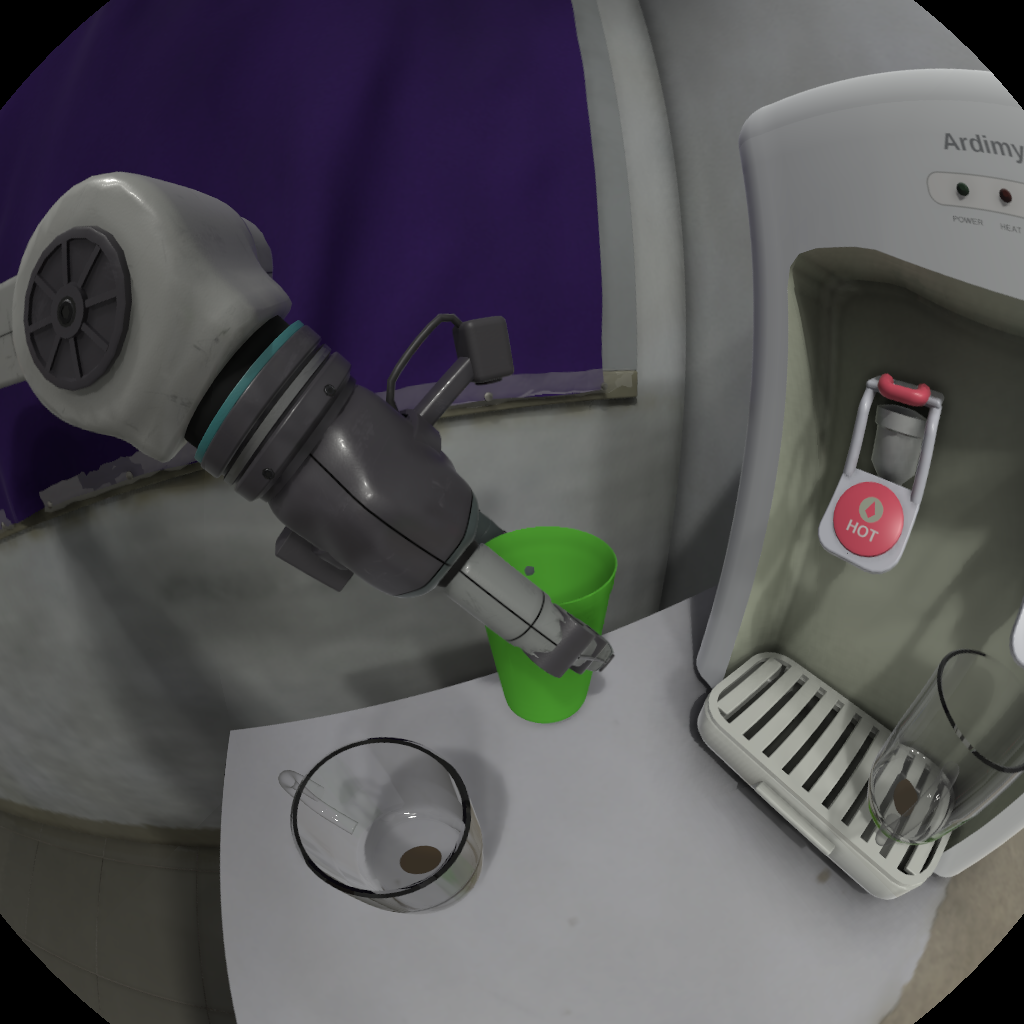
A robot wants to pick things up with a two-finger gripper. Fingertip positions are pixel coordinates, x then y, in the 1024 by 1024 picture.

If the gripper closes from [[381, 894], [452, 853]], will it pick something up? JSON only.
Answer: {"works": false, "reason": "too_narrow"}

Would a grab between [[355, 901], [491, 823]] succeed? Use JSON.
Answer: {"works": true}

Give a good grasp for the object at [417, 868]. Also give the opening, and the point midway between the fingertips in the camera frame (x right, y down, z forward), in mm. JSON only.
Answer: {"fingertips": [[357, 907], [482, 811]], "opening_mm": 90, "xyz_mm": [-46, 178, 141]}

